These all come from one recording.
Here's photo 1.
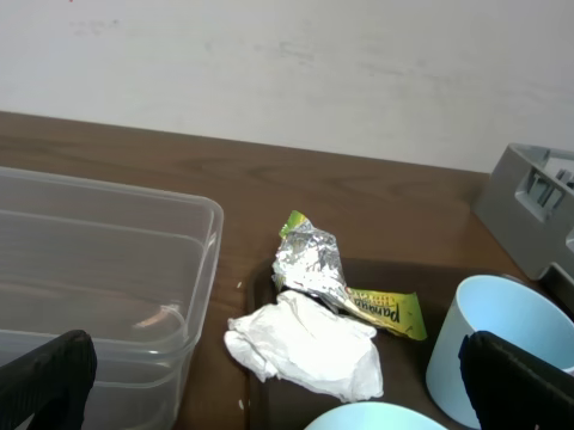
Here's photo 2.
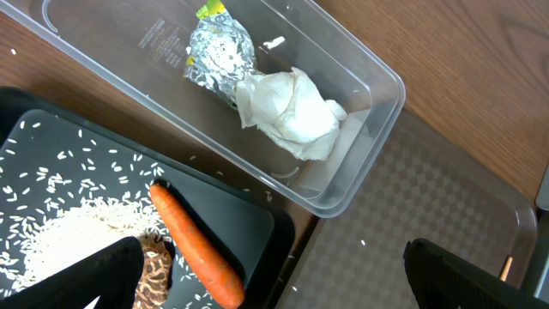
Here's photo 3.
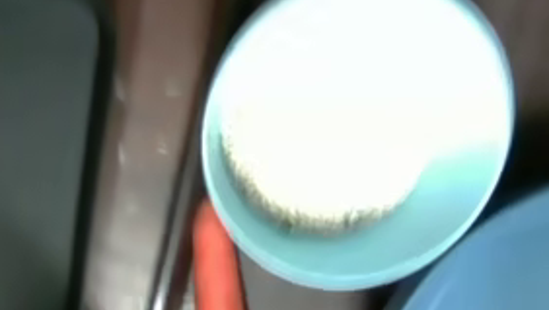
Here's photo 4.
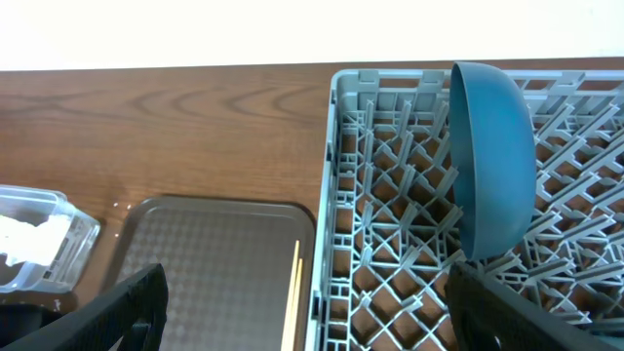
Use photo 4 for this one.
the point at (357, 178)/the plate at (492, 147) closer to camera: The plate at (492, 147).
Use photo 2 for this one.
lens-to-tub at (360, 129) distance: 254 mm.
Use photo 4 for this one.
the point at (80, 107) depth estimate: 644 mm.
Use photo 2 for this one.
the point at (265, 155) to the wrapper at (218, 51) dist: 111 mm.
